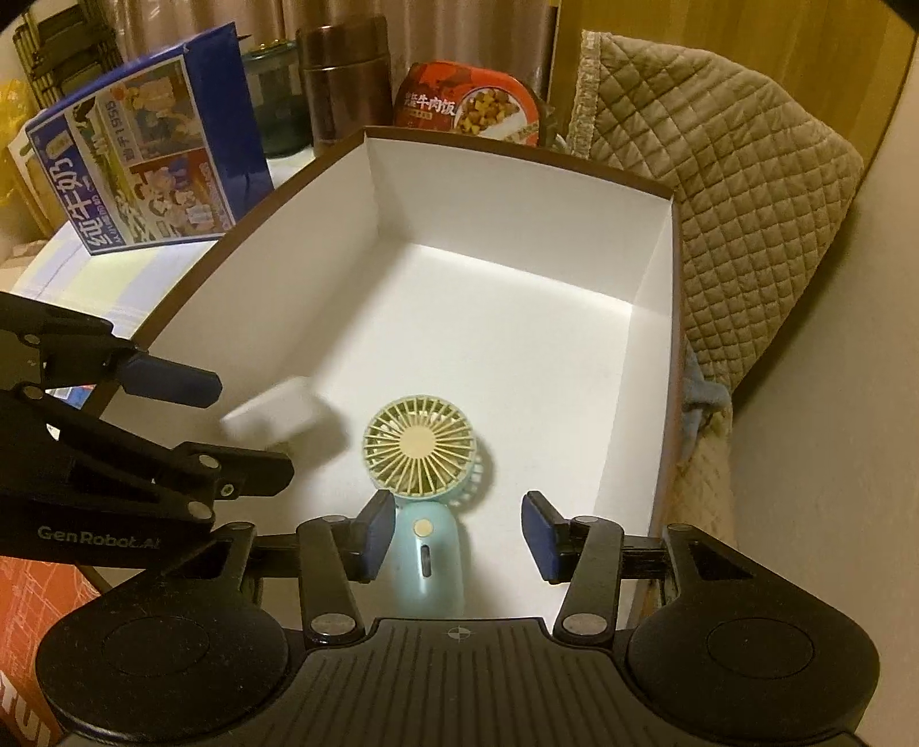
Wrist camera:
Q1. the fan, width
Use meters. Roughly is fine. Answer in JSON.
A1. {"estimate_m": 0.06}

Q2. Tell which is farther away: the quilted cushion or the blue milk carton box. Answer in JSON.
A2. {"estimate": "quilted cushion"}

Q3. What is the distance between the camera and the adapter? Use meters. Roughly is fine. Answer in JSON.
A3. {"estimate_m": 0.23}

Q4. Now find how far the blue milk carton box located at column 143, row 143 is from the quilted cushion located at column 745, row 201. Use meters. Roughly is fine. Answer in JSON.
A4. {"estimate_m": 0.69}

